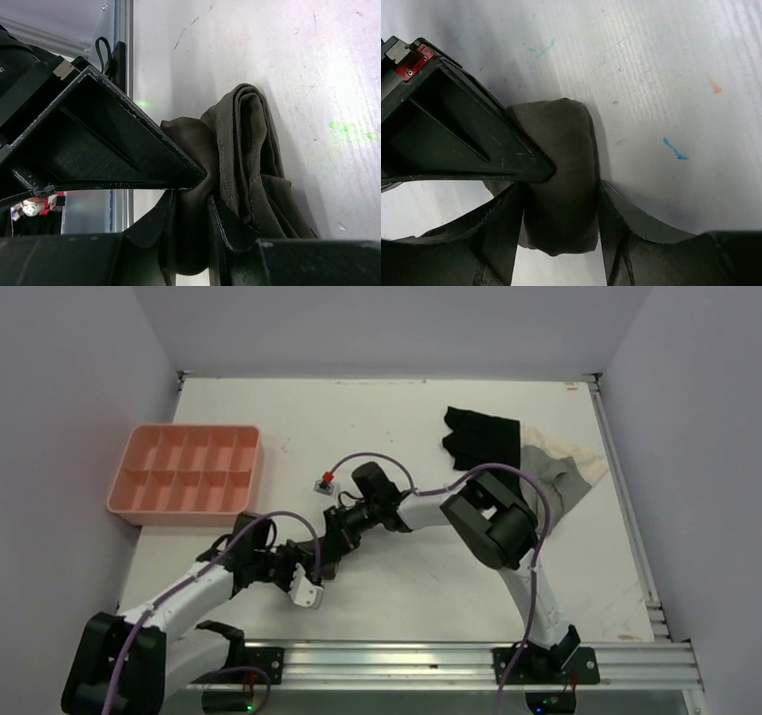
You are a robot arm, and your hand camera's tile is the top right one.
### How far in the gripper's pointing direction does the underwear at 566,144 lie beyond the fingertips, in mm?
about 10 millimeters

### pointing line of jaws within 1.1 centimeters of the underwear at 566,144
no

